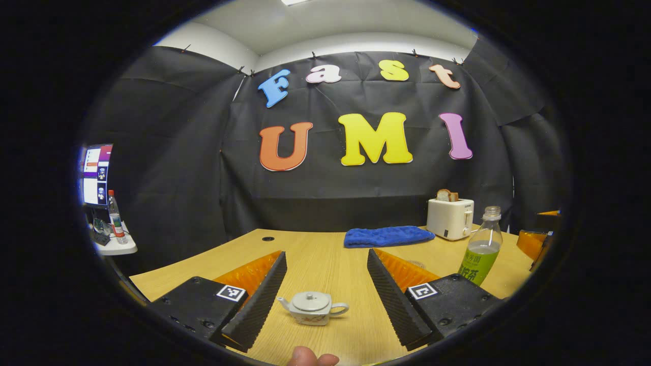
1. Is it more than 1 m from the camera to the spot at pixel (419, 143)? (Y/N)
N
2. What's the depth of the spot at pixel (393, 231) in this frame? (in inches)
21.1 in
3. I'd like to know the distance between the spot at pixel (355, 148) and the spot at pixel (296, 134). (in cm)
29.6 cm
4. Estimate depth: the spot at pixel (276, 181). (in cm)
72.0 cm
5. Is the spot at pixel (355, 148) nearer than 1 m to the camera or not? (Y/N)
Y
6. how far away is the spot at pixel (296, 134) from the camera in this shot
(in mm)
739 mm
